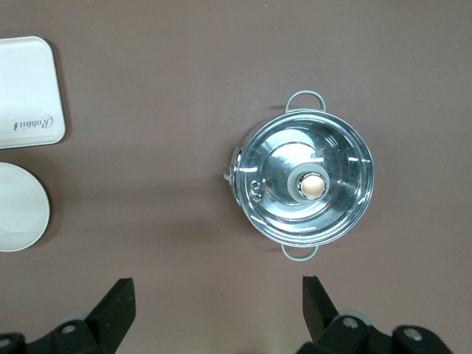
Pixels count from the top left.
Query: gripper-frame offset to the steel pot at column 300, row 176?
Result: right: 11.3 centimeters, then up: 2.8 centimeters, then forward: 29.3 centimeters
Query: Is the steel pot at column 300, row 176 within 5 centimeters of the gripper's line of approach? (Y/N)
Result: N
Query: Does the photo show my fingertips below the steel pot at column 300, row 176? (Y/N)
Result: Y
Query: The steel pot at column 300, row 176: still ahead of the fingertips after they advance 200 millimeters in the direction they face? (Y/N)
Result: Y
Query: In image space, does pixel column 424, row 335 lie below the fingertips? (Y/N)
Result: Y
